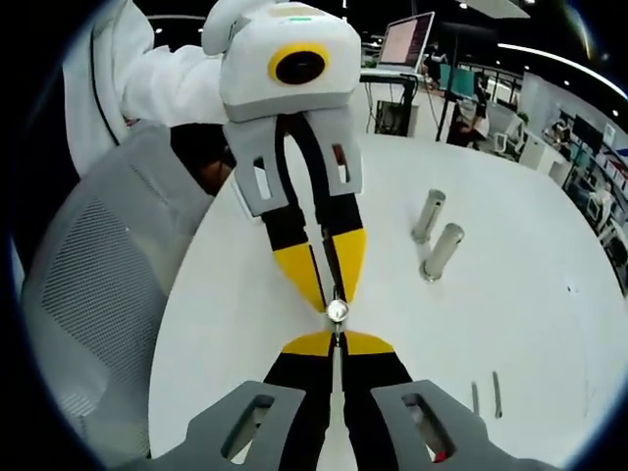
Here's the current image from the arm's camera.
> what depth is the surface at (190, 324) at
About 16.2 cm.
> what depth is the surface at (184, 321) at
About 16.3 cm.
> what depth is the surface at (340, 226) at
About 12.1 cm.
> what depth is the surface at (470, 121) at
About 155.0 cm.
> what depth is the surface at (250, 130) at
About 10.7 cm.
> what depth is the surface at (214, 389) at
About 12.3 cm.
